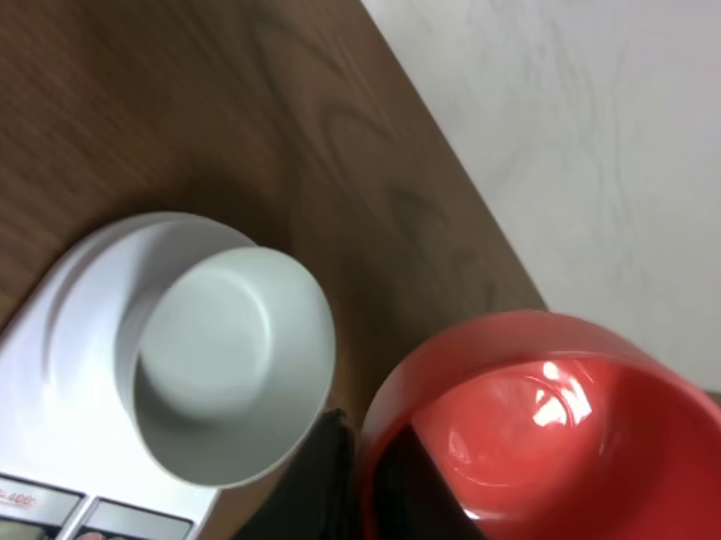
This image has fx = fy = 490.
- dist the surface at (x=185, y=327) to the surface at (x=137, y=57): 155 millimeters.
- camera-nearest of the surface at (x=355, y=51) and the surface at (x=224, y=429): The surface at (x=224, y=429).
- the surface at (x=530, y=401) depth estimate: 102 millimeters.
